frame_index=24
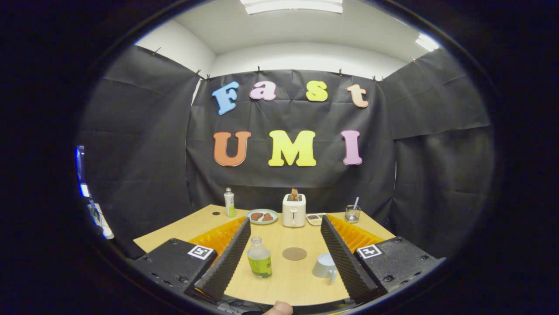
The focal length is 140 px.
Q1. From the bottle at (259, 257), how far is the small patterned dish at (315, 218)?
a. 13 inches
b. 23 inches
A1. b

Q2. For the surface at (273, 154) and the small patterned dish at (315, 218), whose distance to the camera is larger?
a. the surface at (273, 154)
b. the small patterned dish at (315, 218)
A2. a

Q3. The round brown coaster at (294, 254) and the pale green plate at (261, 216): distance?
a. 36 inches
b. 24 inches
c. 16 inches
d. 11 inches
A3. c

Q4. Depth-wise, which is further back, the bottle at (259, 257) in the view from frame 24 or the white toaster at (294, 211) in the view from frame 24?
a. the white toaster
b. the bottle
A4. a

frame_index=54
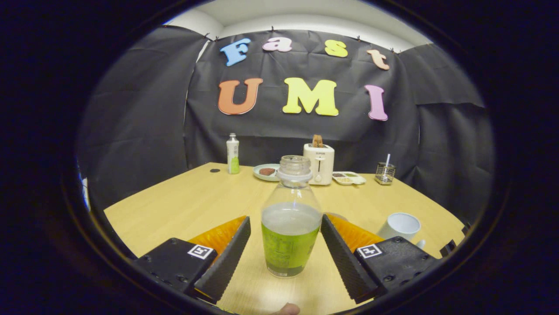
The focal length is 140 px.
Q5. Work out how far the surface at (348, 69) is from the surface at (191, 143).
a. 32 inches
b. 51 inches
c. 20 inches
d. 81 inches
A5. b

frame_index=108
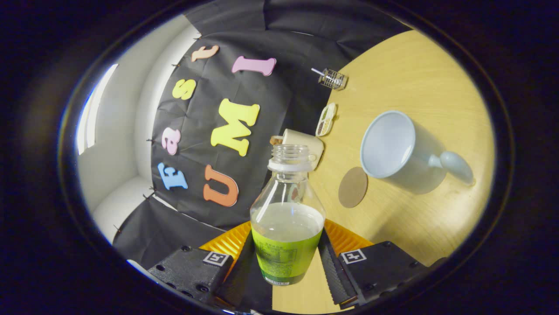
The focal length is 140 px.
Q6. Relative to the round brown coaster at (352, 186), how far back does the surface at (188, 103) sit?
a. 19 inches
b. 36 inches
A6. a

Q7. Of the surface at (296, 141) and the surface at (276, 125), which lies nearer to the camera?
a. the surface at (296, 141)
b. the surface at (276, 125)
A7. a

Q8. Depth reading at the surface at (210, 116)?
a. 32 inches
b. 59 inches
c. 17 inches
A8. a

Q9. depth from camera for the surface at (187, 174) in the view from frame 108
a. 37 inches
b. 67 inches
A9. a

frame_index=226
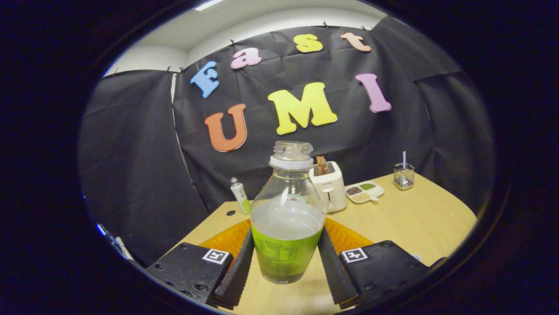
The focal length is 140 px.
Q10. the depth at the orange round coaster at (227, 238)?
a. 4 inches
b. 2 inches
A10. a

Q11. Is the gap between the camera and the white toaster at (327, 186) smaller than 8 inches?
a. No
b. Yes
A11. a

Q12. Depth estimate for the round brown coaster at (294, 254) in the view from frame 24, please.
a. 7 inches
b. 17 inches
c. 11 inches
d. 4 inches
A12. b

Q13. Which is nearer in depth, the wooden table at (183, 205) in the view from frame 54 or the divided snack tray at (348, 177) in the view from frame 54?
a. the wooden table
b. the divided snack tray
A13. a

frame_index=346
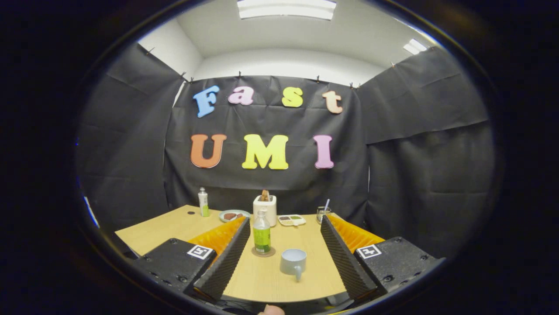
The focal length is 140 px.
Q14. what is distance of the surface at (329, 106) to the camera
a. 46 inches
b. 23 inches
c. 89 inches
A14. a

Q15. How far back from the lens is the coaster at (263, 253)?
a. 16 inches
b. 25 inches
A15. a

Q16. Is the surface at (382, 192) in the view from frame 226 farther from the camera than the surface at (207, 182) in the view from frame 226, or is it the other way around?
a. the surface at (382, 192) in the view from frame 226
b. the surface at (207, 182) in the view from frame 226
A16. b

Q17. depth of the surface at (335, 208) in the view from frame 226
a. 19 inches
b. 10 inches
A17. a

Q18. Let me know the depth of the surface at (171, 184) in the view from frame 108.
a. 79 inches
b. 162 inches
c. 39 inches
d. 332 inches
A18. c

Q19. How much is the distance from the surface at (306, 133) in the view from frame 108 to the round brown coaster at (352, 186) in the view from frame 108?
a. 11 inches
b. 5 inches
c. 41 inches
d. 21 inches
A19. d

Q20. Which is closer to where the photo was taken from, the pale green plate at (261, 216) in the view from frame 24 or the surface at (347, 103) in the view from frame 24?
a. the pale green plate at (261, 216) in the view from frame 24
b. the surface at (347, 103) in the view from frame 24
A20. a

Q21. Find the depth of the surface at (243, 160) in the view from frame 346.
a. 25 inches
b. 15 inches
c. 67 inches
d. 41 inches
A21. d

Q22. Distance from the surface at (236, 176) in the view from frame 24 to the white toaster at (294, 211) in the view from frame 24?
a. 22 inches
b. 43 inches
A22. a

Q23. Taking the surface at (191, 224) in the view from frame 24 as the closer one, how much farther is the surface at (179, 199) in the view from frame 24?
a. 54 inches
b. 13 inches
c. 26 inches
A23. b

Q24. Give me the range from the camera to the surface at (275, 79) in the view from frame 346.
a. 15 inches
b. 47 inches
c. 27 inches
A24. b

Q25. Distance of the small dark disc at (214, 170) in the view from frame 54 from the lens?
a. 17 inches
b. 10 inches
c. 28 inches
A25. c

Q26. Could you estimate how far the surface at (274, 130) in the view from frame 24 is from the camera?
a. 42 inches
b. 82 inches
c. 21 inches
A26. a

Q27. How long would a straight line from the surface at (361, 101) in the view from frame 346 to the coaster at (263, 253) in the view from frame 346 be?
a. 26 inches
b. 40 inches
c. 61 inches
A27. c

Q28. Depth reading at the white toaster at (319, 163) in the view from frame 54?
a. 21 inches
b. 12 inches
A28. a

